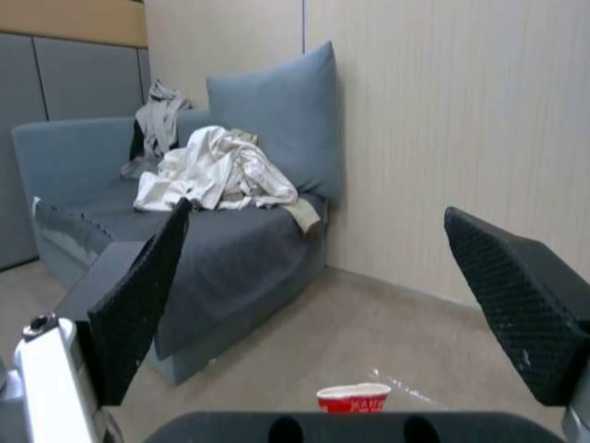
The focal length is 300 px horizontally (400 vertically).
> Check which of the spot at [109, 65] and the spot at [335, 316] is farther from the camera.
the spot at [109, 65]
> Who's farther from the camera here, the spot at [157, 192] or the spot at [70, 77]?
the spot at [70, 77]
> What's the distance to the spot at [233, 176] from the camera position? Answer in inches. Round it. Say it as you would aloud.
forty-two inches
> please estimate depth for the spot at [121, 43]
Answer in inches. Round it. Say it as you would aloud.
seventy inches
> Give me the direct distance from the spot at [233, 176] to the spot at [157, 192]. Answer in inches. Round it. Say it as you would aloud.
eleven inches
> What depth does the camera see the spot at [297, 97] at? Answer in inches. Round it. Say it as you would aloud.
forty-four inches
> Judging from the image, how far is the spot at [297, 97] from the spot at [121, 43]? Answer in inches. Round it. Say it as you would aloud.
fifty-two inches
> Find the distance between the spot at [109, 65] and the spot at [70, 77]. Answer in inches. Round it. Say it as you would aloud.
eight inches
